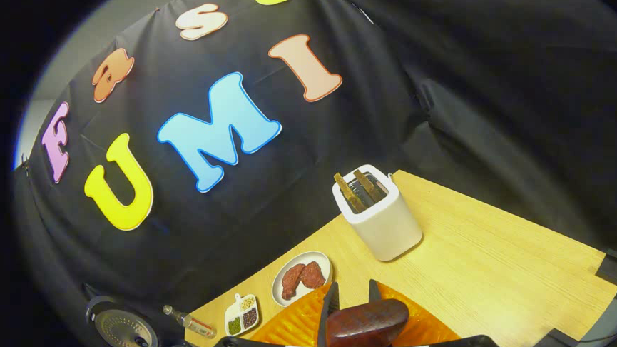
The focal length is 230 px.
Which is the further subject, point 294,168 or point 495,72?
point 294,168

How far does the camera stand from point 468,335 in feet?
0.652

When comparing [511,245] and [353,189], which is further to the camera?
[353,189]

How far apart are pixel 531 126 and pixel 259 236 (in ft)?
3.212

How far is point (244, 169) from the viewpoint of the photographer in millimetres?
748

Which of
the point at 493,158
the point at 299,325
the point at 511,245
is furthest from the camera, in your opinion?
the point at 493,158

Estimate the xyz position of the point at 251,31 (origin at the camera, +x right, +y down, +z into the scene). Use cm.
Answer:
(-23.7, -57.7, 67.0)

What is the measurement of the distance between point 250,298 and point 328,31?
1067mm

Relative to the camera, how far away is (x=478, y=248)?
0.324 metres

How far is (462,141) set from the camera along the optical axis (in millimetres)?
668

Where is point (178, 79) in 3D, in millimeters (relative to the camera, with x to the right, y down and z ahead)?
(-469, -369, 647)

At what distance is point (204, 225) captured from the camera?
742 millimetres

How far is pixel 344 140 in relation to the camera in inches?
31.88

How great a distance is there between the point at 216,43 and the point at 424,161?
940 mm

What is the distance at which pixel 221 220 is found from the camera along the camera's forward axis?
753 millimetres

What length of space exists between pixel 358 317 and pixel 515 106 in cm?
72.2

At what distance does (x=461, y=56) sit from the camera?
0.490 metres

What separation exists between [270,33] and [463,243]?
92.7 centimetres

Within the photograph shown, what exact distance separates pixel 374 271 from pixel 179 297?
0.857m

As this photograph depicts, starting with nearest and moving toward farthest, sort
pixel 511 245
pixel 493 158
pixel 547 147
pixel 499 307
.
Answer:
pixel 499 307, pixel 511 245, pixel 547 147, pixel 493 158

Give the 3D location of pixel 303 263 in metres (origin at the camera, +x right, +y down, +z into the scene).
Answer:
(-0.022, 0.284, 0.608)

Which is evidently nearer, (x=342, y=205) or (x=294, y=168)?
(x=342, y=205)

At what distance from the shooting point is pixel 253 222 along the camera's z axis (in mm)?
777
